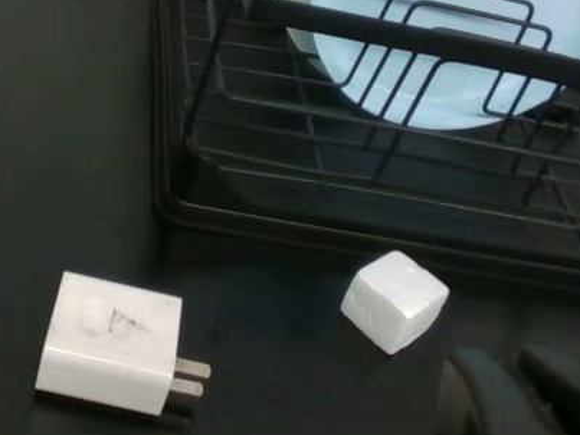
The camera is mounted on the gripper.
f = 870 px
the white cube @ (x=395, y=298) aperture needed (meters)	0.045
